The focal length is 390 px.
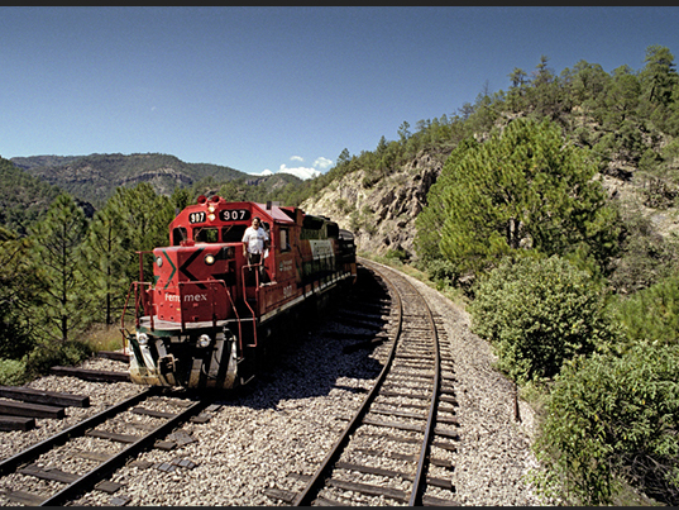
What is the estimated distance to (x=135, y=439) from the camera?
5581 millimetres

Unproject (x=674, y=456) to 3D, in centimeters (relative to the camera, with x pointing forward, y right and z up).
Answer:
(542, 454, -273)

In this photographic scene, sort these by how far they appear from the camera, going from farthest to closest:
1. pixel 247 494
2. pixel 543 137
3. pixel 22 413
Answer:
pixel 543 137 → pixel 22 413 → pixel 247 494

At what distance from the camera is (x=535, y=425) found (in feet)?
23.7

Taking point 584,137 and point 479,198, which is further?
point 584,137

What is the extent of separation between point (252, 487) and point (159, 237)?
11.4 metres

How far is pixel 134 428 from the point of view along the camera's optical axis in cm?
602

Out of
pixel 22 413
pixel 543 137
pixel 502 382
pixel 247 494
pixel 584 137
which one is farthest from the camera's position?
pixel 584 137

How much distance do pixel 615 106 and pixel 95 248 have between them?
7016 cm

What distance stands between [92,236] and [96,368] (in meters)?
8.02

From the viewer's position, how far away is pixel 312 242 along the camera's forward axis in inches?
460

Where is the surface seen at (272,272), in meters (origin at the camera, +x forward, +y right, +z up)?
(8.40, -1.48, -0.39)

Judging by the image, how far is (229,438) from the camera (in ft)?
19.3

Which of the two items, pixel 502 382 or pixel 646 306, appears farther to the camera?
pixel 646 306

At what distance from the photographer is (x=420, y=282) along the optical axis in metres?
27.1

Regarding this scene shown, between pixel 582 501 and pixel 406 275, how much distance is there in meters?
25.9

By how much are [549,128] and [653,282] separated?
13.3m

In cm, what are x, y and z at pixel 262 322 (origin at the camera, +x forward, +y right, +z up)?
(768, -156, -135)

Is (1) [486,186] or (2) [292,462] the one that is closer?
(2) [292,462]

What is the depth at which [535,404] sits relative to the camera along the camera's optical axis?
26.7ft

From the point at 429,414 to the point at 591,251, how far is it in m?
12.7

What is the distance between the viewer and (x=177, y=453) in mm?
5429

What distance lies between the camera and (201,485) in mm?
4788
